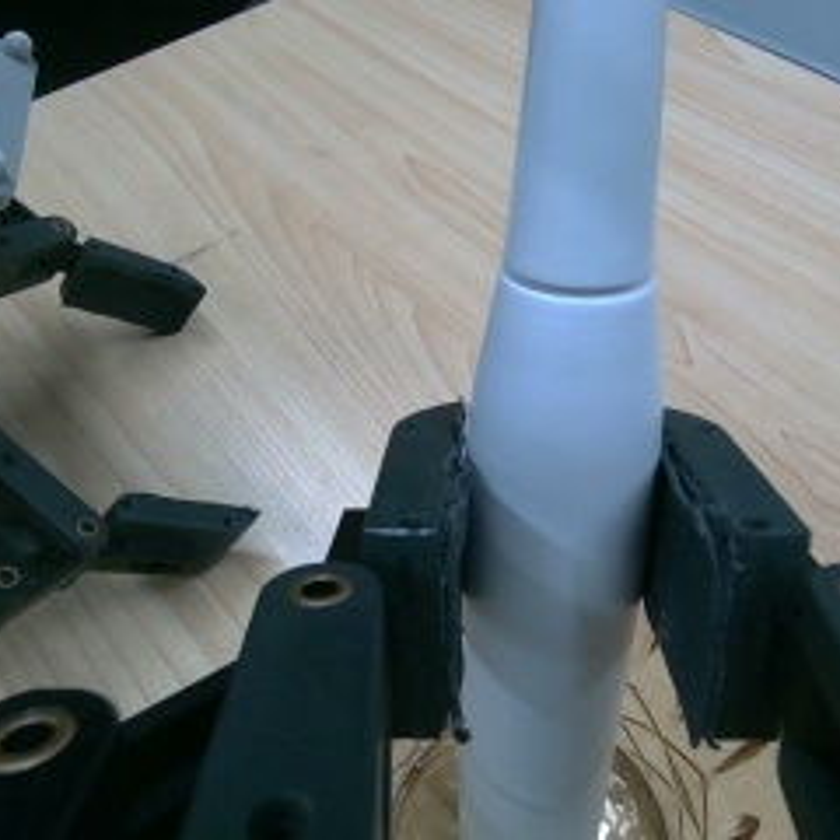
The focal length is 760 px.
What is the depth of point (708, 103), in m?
0.348
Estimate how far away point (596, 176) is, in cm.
7.5
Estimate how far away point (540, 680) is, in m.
0.096
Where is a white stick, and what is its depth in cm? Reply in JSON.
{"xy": [565, 411], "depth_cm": 8.3}
